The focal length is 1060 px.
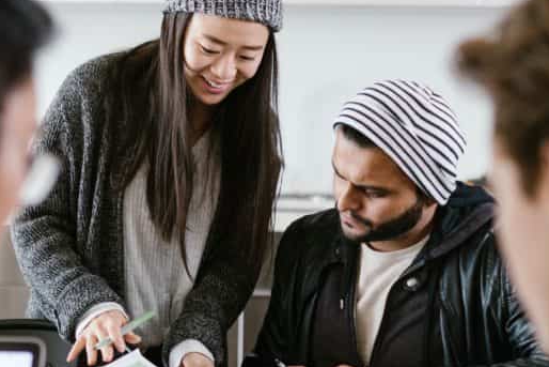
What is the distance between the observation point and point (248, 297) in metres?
2.23

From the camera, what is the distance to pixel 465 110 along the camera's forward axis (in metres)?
3.68

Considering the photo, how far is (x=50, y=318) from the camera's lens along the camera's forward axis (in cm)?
219

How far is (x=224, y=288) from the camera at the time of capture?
2.16 meters

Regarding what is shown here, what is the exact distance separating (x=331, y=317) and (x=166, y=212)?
0.41m

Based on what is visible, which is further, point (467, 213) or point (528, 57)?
point (467, 213)

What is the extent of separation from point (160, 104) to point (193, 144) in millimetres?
138

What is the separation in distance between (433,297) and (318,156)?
5.84 ft

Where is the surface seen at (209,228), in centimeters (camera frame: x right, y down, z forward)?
(-14, 9, 224)

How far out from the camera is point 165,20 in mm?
2151

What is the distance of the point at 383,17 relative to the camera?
3668 millimetres

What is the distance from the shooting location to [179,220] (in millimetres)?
2174

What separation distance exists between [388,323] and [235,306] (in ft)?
1.17

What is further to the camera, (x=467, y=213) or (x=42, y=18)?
(x=467, y=213)

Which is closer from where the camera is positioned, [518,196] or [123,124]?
[518,196]

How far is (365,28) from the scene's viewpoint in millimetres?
3673

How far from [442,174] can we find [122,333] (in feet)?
2.13

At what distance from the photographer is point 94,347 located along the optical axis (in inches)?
75.5

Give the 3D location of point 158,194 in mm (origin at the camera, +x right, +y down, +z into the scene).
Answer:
(-235, 22, 2163)

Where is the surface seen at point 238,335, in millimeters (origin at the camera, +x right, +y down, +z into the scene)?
(-106, 447, 3123)

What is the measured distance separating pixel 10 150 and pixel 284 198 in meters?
2.62
